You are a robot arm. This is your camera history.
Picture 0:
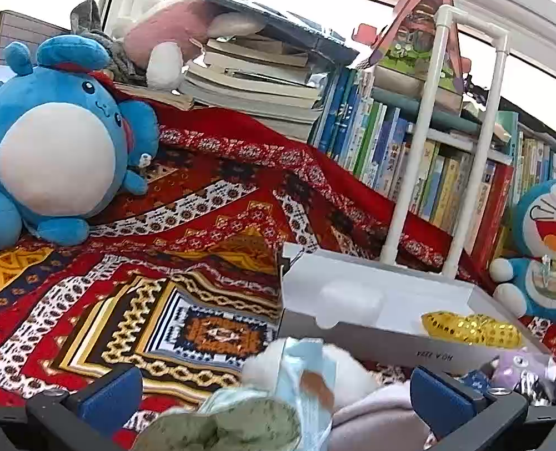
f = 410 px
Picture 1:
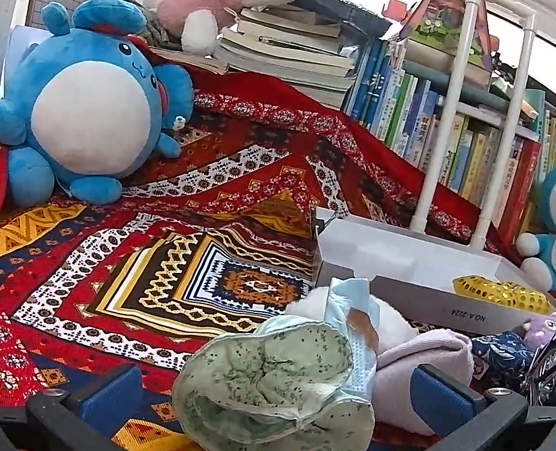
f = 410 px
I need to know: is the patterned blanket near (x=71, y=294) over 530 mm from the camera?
no
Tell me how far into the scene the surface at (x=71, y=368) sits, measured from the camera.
198 mm
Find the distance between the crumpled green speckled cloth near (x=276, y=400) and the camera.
168 mm
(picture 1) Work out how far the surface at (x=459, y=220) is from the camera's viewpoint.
632 mm
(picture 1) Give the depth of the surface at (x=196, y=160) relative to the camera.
567 mm
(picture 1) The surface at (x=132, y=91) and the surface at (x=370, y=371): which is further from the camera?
the surface at (x=132, y=91)
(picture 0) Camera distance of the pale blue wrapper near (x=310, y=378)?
218 mm
